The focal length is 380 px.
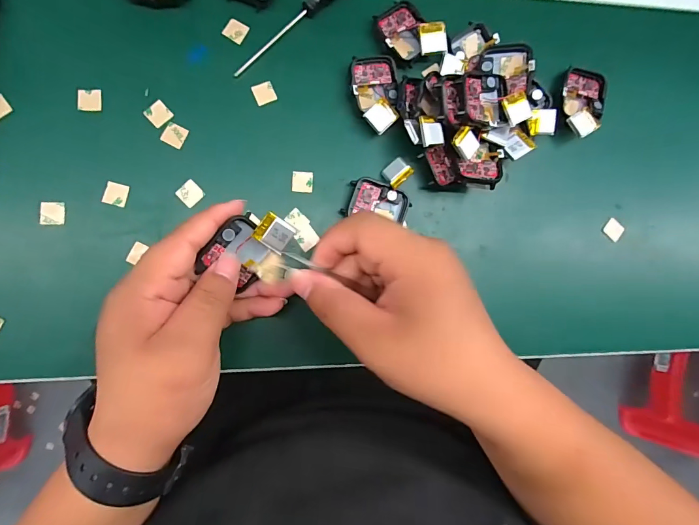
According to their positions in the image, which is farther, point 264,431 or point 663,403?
point 663,403

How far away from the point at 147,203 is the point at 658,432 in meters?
1.353

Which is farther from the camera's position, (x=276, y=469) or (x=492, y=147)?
(x=492, y=147)

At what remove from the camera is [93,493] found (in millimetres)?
187

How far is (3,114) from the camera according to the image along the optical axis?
0.236m

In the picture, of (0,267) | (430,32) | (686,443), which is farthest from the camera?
(686,443)

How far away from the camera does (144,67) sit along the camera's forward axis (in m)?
0.255

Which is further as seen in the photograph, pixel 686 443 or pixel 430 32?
pixel 686 443

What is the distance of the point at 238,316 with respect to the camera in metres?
0.241

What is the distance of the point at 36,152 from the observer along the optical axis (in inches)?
9.37

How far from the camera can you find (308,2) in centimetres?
27.5

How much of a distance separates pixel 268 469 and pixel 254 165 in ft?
0.685

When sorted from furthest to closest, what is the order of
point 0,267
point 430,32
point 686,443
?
point 686,443
point 430,32
point 0,267

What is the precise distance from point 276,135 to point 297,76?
1.91 inches

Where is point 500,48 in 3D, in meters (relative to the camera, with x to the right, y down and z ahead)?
(0.117, -0.167, 0.299)

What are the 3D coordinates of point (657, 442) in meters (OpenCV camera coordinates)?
(0.812, 0.474, 1.099)

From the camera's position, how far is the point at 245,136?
10.73 inches

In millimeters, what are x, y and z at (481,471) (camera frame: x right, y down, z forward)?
(85, 137, 263)

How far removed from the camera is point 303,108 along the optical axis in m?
0.280

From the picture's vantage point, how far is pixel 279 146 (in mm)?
278

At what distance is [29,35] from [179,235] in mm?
191

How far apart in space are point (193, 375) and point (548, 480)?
0.193 metres

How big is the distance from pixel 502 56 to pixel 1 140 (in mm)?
368
